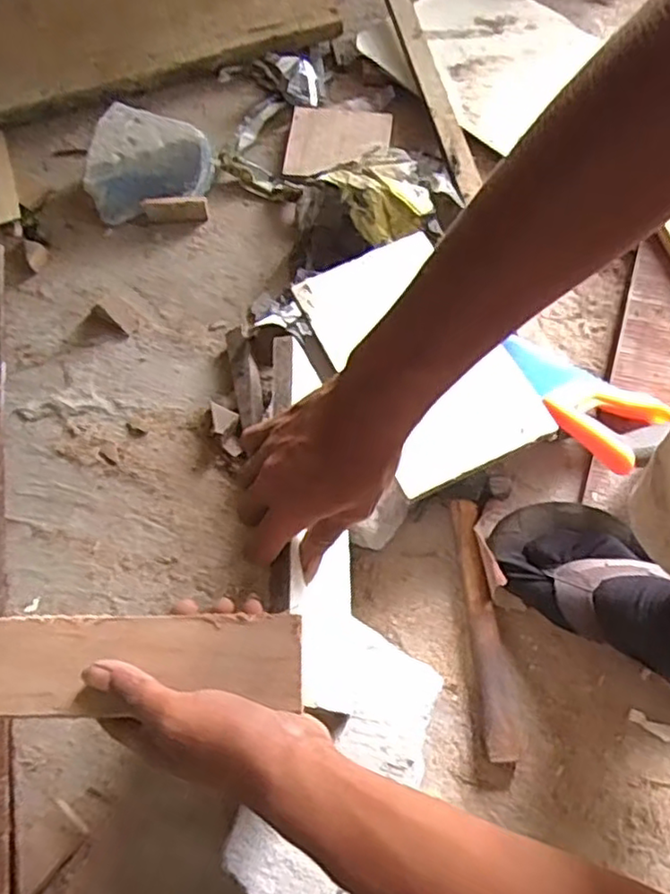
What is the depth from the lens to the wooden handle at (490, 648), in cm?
58.7
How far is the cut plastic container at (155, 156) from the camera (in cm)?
80.2
